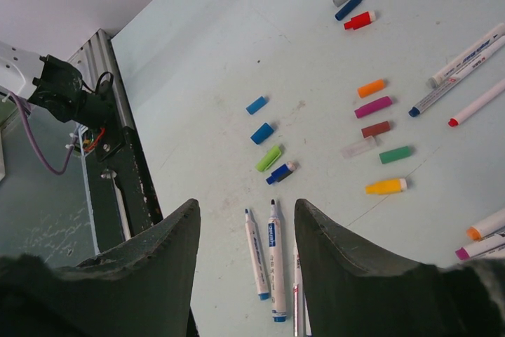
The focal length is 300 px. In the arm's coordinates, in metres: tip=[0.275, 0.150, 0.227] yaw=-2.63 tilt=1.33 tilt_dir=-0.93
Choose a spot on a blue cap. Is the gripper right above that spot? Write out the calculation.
Blue cap: at (264, 131)
Going straight down, the gripper lands at: (341, 256)
Gap right in the image ≈ -0.079 m
Gap up in the image ≈ 0.170 m
Image right, in the arm's axes = (cos(yaw), sin(yaw)) = (cos(-2.63), sin(-2.63)) = (-0.872, -0.490)
Image up, in the arm's axes = (-sin(yaw), cos(yaw)) = (0.490, -0.872)
Move = gap right * image right + gap up * image up = -0.079 * (-0.872, -0.490) + 0.170 * (0.490, -0.872) = (0.152, -0.110) m
Goal = tip + move = (0.275, 0.150) + (0.152, -0.110) = (0.427, 0.040) m
Length of the move = sqrt(0.152^2 + (-0.110)^2) = 0.188 m
Lined up (within 0.02 m)? 0.188 >= 0.02, so no
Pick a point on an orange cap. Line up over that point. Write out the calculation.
Orange cap: at (376, 86)
Going straight down, the gripper lands at: (341, 256)
Gap right in the image ≈ 0.069 m
Gap up in the image ≈ 0.195 m
Image right, in the arm's axes = (cos(yaw), sin(yaw)) = (cos(-2.63), sin(-2.63)) = (-0.872, -0.490)
Image up, in the arm's axes = (-sin(yaw), cos(yaw)) = (0.490, -0.872)
Move = gap right * image right + gap up * image up = 0.069 * (-0.872, -0.490) + 0.195 * (0.490, -0.872) = (0.035, -0.204) m
Goal = tip + move = (0.275, 0.150) + (0.035, -0.204) = (0.310, -0.054) m
Length of the move = sqrt(0.035^2 + (-0.204)^2) = 0.207 m
Lined up already (within 0.02 m)? 0.207 >= 0.02, so no
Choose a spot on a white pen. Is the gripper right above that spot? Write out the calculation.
White pen: at (250, 226)
Going straight down, the gripper lands at: (341, 256)
Gap right in the image ≈ -0.106 m
Gap up in the image ≈ 0.044 m
Image right, in the arm's axes = (cos(yaw), sin(yaw)) = (cos(-2.63), sin(-2.63)) = (-0.872, -0.490)
Image up, in the arm's axes = (-sin(yaw), cos(yaw)) = (0.490, -0.872)
Move = gap right * image right + gap up * image up = -0.106 * (-0.872, -0.490) + 0.044 * (0.490, -0.872) = (0.114, 0.014) m
Goal = tip + move = (0.275, 0.150) + (0.114, 0.014) = (0.389, 0.164) m
Length of the move = sqrt(0.114^2 + 0.014^2) = 0.115 m
Lined up (within 0.02 m)? 0.115 >= 0.02, so no
